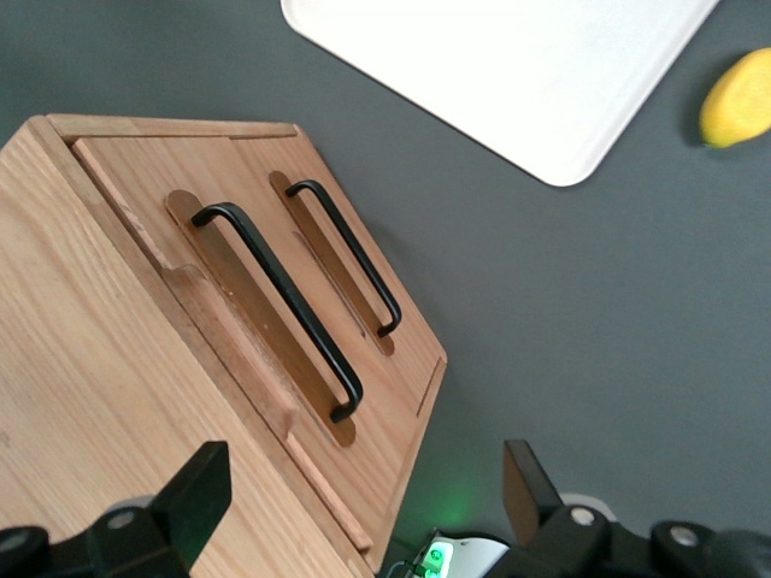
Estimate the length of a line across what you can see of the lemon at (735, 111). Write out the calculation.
True span ≈ 6.7 cm
Opposite edges: (735, 64), (735, 143)
Span in the image = 143 - 64 = 79 px
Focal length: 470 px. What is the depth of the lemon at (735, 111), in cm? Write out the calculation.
Distance = focal length · true span / span in the image = 470 · 6.7 / 79 = 39.9 cm
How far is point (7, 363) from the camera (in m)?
0.307
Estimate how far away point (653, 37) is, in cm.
42.3
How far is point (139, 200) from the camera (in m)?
0.274
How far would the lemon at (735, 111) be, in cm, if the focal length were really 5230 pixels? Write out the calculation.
Distance = focal length · true span / span in the image = 5230 · 6.7 / 79 = 443.6 cm
